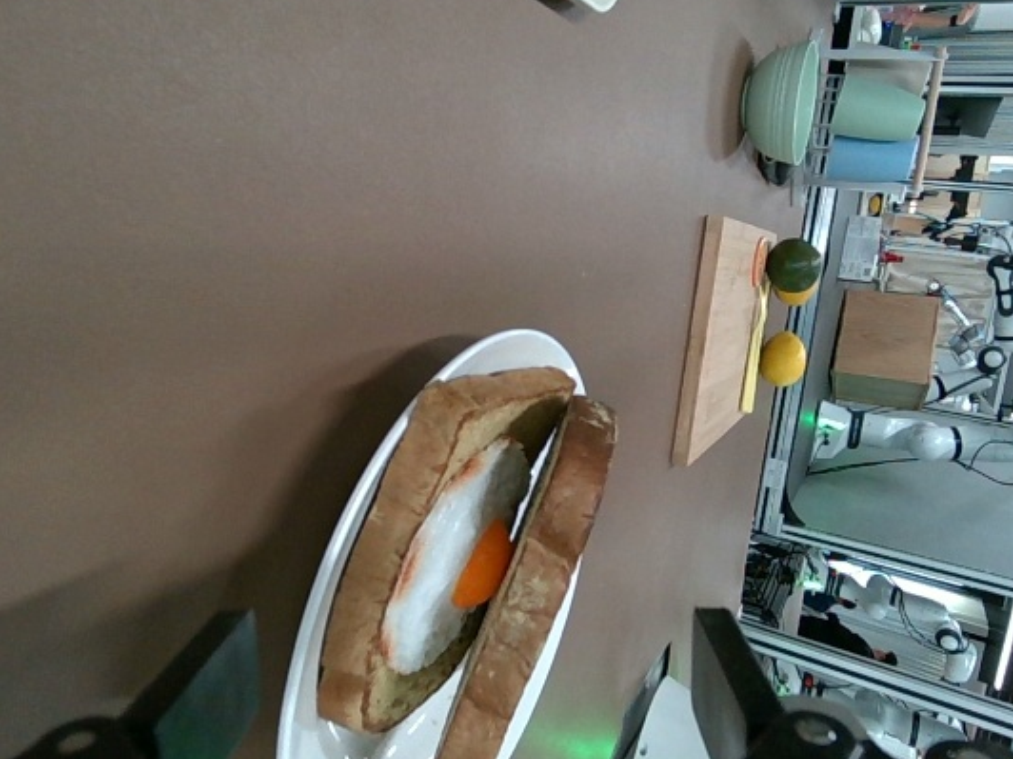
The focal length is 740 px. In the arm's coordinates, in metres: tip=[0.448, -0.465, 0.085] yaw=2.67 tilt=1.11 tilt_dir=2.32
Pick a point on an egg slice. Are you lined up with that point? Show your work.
Egg slice: pixel (488, 487)
Going straight down, the gripper lands at: (195, 515)
Error right in the picture ~ 0.078 m
Error up in the picture ~ -0.024 m (as if seen from straight overhead; perspective puts the point's pixel above the landing spot)
Picture right, in the arm's axes = (cos(yaw), sin(yaw)) = (cos(2.67), sin(2.67)) = (-0.891, 0.454)
Picture up, in the arm's axes = (-sin(yaw), cos(yaw)) = (-0.454, -0.891)
Move = error right * picture right + error up * picture up = 0.078 * (-0.891, 0.454) + (-0.024) * (-0.454, -0.891) = (-0.059, 0.057) m
Target = tip + move = (0.448, -0.465) + (-0.059, 0.057) = (0.389, -0.408) m
Distance to move = sqrt((-0.059)**2 + 0.057**2) = 0.082 m
Lined up (within 0.02 m)? 0.082 >= 0.02, so no
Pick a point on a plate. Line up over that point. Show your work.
Plate: pixel (322, 756)
Going straight down, the gripper lands at: (195, 515)
Error right in the picture ~ 0.012 m
Error up in the picture ~ -0.099 m
Picture right, in the arm's axes = (cos(yaw), sin(yaw)) = (cos(2.67), sin(2.67)) = (-0.891, 0.454)
Picture up, in the arm's axes = (-sin(yaw), cos(yaw)) = (-0.454, -0.891)
Move = error right * picture right + error up * picture up = 0.012 * (-0.891, 0.454) + (-0.099) * (-0.454, -0.891) = (0.034, 0.094) m
Target = tip + move = (0.448, -0.465) + (0.034, 0.094) = (0.482, -0.371) m
Distance to move = sqrt(0.034**2 + 0.094**2) = 0.100 m
Already lined up (within 0.02 m)? 0.100 >= 0.02, so no
